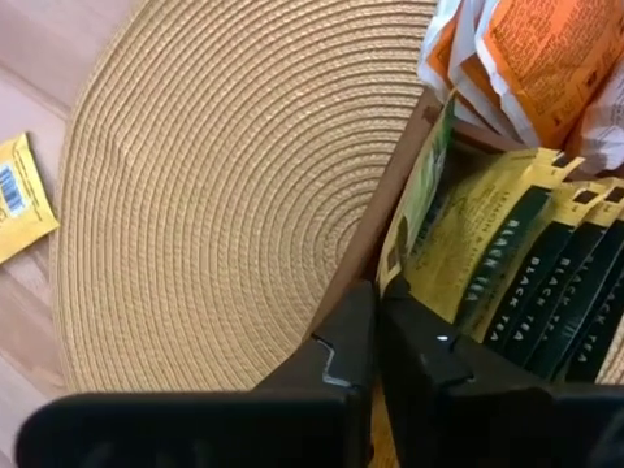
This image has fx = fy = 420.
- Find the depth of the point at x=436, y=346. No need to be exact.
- The distance between the camera and the point at x=436, y=346 comes out to 7 centimetres.
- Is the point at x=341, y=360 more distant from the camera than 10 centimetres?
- no
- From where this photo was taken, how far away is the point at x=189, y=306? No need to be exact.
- The image puts the point at x=189, y=306 at a depth of 22 centimetres.
